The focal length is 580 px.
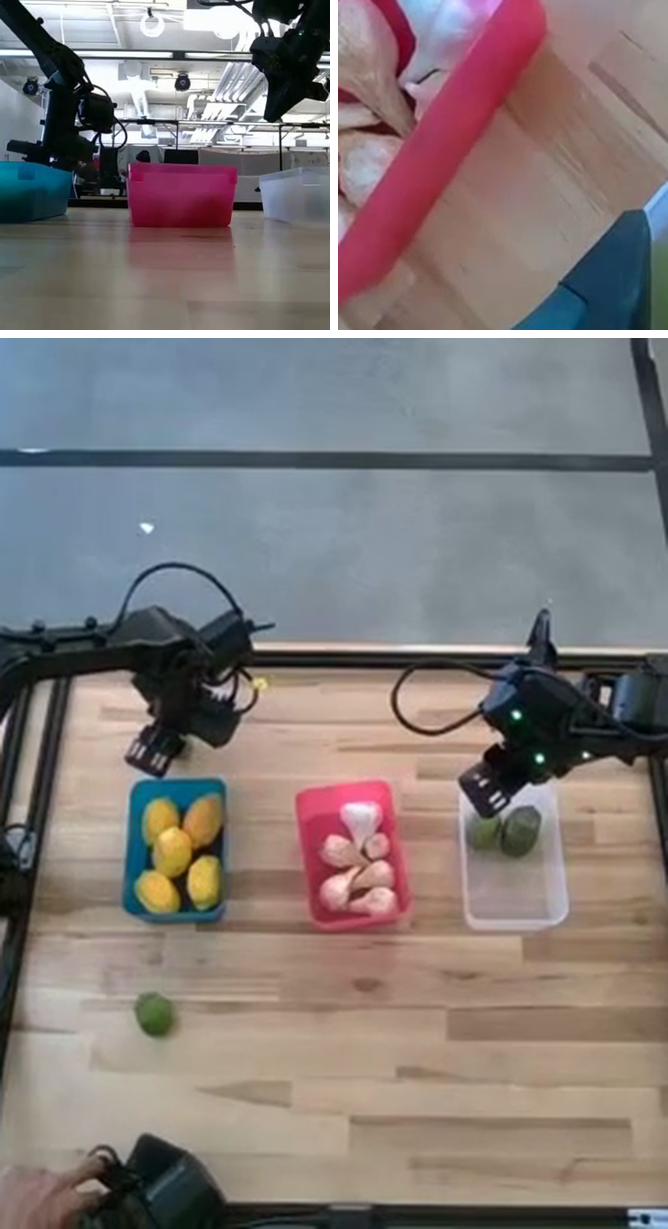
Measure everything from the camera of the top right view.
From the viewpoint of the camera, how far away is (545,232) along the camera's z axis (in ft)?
0.919

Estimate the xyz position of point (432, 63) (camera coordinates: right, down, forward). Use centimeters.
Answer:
(-3.0, -4.6, 27.3)

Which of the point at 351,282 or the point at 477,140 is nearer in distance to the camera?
the point at 351,282

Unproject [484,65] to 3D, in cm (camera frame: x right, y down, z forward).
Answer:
(-0.7, -4.1, 24.5)

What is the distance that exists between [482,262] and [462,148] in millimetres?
56

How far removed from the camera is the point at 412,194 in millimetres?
269

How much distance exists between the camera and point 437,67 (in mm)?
273

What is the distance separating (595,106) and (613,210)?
1.97 inches

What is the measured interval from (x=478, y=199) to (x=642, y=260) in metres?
0.215

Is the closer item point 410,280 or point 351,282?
point 351,282

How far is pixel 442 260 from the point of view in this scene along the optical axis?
0.298m

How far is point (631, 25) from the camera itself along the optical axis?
270mm

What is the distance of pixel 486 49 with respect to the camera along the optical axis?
0.775 feet

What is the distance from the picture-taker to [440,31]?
0.822 feet

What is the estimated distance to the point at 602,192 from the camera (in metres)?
0.271

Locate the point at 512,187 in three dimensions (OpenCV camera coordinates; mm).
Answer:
(6, 11, 287)

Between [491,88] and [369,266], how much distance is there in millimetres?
96

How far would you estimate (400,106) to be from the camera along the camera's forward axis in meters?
0.296

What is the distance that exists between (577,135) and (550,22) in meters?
0.058

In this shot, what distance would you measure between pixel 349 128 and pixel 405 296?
0.286ft
